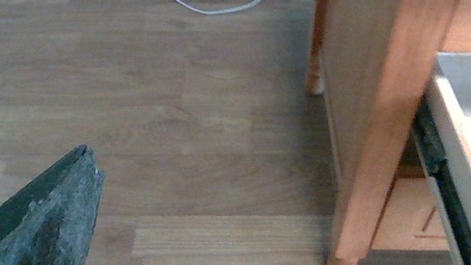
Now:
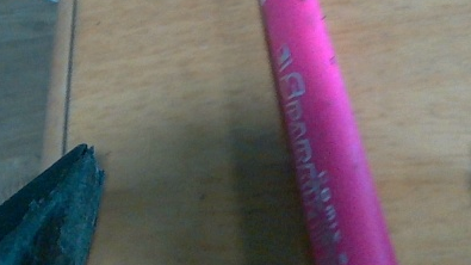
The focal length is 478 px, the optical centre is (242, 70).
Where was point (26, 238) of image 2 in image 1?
on the gripper
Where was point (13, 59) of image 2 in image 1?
[160, 43]
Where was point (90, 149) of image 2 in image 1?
on the gripper
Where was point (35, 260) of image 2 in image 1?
on the gripper
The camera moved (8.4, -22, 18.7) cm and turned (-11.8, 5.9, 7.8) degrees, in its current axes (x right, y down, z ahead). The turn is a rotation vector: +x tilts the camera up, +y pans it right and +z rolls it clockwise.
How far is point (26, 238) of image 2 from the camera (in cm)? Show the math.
In image 1: it moves with the camera, so can't triangulate
Estimated depth: about 7.2 cm
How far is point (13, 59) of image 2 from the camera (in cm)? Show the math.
In image 1: (160, 43)
Lens distortion: small
Without the rotation = (160, 43) rotated by (11.8, -5.9, -7.8) degrees = (95, -44)
Parallax in y = -44 - 59 = -103 px
Pixels from centre = -44 - 70 = -114 px
Depth = (focal length * move down - pixels from centre * move ahead) / parallax = (478 * (-22) - (-114) * 18.7) / (-103) = (-10516 - (-2131.8)) / (-103) = -8384.2 / (-103) = 81.4 cm
